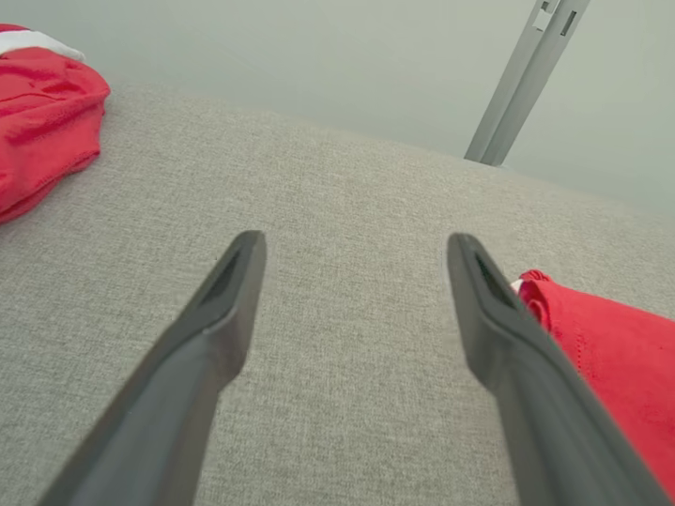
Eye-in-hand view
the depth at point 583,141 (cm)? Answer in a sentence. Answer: The camera is separated from point 583,141 by 75.1 cm.
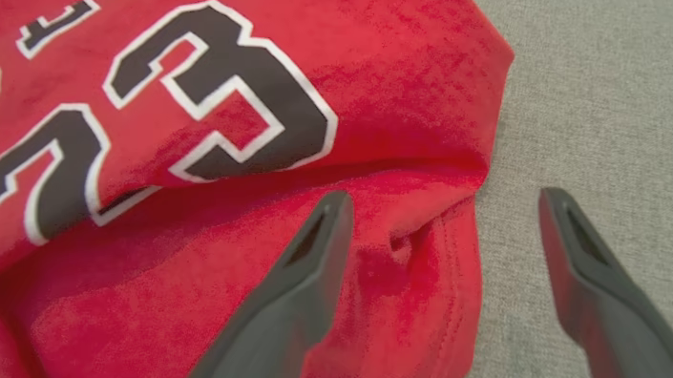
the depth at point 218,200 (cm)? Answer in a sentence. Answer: The camera is separated from point 218,200 by 15.3 cm.
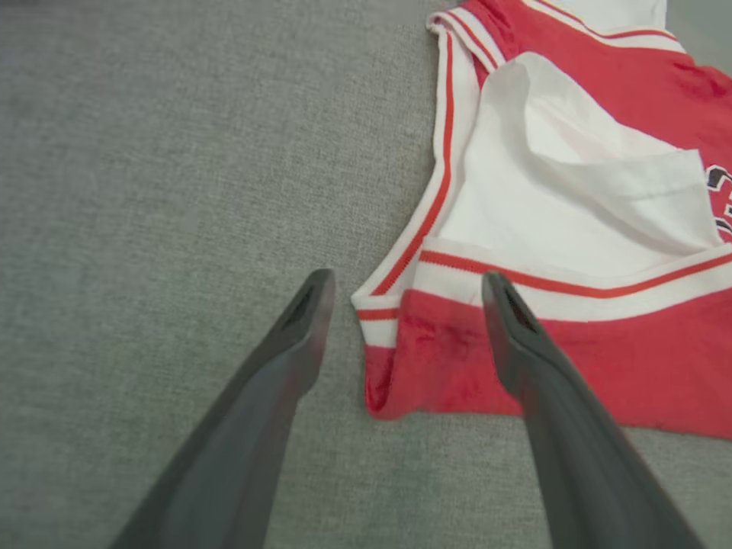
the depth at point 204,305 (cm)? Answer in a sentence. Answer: The camera is separated from point 204,305 by 11.8 cm.
